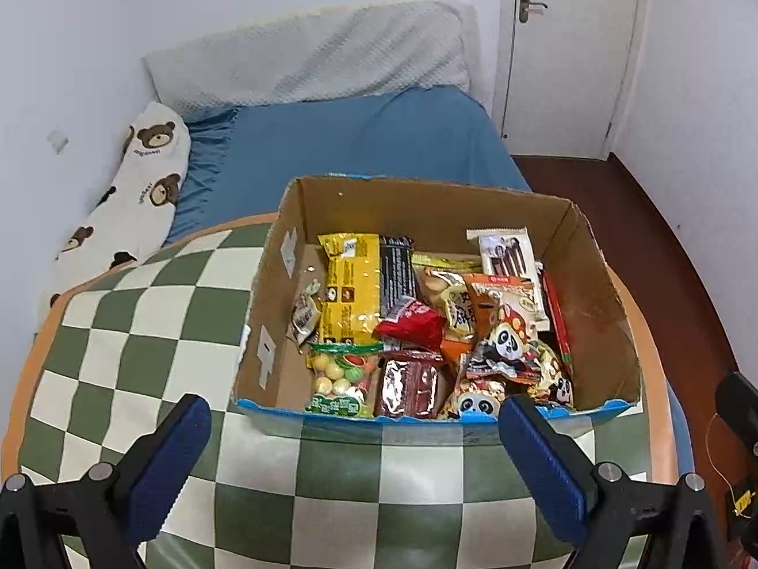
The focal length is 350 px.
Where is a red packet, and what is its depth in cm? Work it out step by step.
Location: (410, 323)
Opposite edges: (386, 316), (444, 329)
Apparent span = sqrt((444 - 386)^2 + (329 - 316)^2) = 59 px
Real span: about 5.5 cm
Distance from the camera = focal length * real span / apparent span = 350 * 5.5 / 59 = 32.6 cm
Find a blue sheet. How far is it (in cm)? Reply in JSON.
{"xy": [350, 145], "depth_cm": 119.7}
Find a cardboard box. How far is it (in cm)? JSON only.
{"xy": [597, 306], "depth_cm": 30.8}
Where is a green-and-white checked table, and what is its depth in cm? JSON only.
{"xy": [327, 536], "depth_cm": 27.1}
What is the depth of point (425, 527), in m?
0.270
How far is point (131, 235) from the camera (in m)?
0.966
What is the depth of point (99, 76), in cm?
94.1
